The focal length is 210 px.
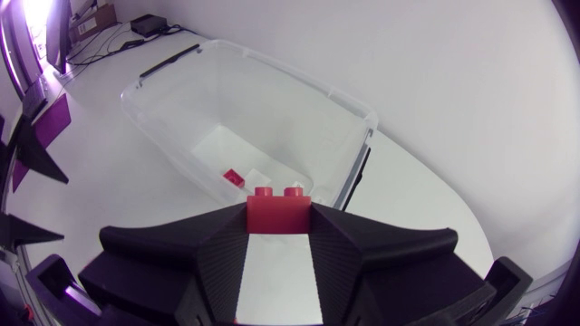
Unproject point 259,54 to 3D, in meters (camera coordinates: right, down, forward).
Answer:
(-0.033, -0.143, 0.277)

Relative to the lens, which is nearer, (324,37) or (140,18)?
(324,37)

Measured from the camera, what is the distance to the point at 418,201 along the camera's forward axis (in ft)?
1.23

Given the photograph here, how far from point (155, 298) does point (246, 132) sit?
36.6 cm

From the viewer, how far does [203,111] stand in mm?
353

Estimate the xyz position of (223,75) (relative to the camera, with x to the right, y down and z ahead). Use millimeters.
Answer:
(-100, -132, 327)

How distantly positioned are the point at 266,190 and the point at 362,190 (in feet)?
1.04

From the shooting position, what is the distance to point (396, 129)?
1.517 feet

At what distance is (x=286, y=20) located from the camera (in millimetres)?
452

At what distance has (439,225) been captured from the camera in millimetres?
342

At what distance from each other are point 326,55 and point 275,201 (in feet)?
1.51

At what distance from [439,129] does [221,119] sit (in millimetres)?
493

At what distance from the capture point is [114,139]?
0.35 m

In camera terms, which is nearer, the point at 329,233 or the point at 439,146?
the point at 329,233

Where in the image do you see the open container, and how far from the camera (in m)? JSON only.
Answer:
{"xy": [299, 103], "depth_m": 0.285}

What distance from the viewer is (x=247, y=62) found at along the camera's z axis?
0.29 m

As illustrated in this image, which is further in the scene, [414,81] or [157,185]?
[414,81]

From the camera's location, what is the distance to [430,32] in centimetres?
26.8

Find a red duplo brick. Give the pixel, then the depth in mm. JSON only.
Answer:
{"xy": [278, 215], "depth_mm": 99}
